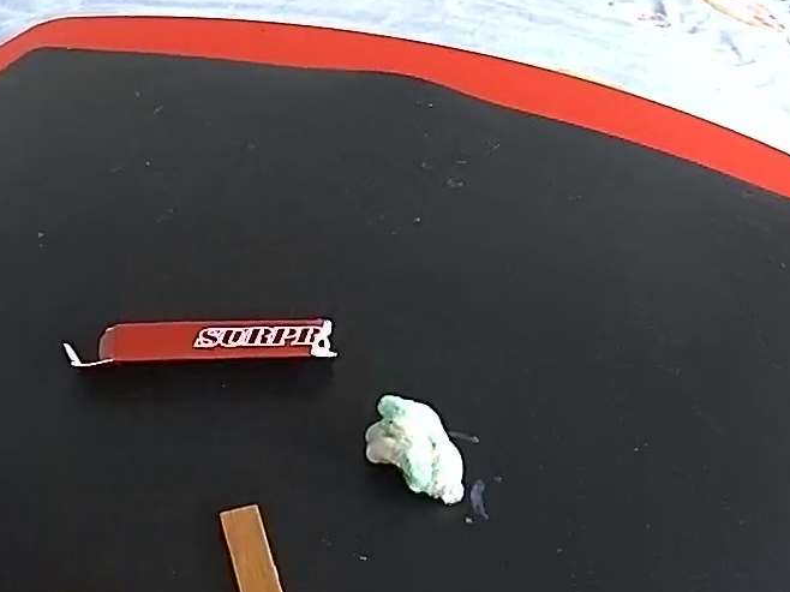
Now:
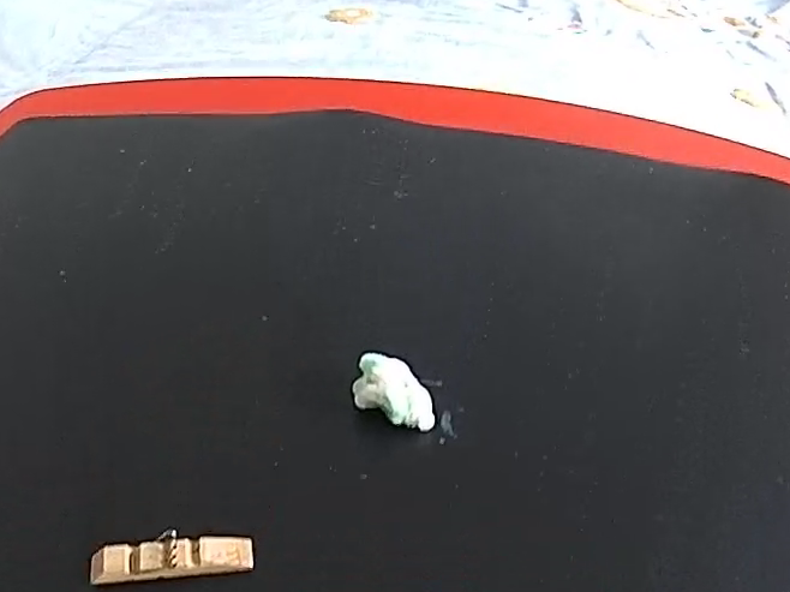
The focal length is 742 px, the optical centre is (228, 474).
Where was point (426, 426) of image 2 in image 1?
[452, 499]
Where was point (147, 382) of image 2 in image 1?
[116, 389]
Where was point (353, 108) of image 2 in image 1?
[410, 74]
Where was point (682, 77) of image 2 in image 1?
[768, 91]
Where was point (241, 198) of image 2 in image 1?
[266, 165]
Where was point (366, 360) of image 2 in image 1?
[387, 404]
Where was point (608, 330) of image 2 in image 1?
[686, 393]
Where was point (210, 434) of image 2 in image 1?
[182, 470]
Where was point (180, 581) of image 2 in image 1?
out of view
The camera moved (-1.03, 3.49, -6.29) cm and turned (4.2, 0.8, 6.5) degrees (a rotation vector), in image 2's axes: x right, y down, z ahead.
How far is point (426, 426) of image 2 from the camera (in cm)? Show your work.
Match in image 1: (452, 499)
Lens distortion: too large to triangulate
Depth ≈ 28.7 cm
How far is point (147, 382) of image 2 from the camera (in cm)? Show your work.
Match in image 1: (116, 389)
Lens distortion: small
Without the rotation = (116, 389) rotated by (-4.2, -0.8, -6.5) degrees = (100, 457)
Disparity in y = 457 - 382 = 75 px
Pixels from centre = 457 - 474 = -17 px
Depth = (focal length · move down - pixels from centre · move ahead) / disparity = (742 · 3.49 - (-17) · (-6.29)) / 75 = (2589.58 - 106.93) / 75 = 2482.65 / 75 = 33.1 cm
